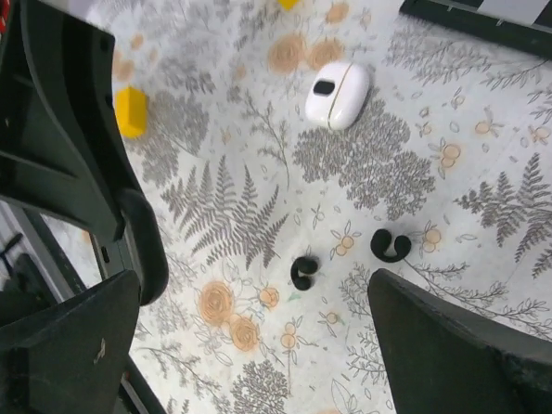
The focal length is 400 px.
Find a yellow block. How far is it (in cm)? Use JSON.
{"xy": [130, 97], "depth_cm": 45.1}
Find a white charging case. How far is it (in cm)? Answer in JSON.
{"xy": [340, 85], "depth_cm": 30.5}
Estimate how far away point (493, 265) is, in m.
0.251
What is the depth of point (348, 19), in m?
0.339
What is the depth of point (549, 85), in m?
0.250
